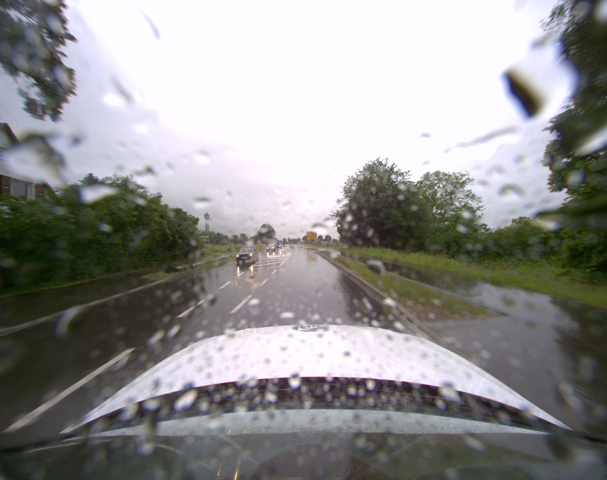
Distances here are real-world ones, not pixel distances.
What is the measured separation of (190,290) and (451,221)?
34.4 m

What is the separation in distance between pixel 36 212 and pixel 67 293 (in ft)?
11.7

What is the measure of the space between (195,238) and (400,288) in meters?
19.1

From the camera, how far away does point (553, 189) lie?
545 inches

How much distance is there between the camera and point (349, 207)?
3325 cm

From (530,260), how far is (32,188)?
5085 centimetres

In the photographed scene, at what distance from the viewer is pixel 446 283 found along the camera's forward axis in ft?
23.1

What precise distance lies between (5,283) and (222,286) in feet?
30.8

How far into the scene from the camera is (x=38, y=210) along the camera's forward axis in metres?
9.41

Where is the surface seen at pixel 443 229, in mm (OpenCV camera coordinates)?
(19061, -1321, 31780)

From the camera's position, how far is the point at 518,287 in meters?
6.70

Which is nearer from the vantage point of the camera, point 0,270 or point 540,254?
point 0,270

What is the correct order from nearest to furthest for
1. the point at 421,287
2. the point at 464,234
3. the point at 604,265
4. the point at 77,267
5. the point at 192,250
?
the point at 421,287 < the point at 77,267 < the point at 604,265 < the point at 192,250 < the point at 464,234

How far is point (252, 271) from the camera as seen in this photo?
794 inches

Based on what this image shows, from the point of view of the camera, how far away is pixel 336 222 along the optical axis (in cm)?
3819

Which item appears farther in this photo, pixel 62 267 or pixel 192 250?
pixel 192 250

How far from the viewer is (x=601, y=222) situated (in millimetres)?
10903

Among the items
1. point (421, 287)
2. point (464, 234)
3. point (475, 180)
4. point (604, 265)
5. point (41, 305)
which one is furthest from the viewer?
point (475, 180)

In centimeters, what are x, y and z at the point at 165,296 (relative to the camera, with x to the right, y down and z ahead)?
(-1027, 414, 1641)

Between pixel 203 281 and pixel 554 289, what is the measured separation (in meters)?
23.1

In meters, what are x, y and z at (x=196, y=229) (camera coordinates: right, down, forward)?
(-9.46, -0.81, 19.36)

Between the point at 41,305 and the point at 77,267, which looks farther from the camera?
the point at 77,267

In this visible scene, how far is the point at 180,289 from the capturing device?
18049 millimetres
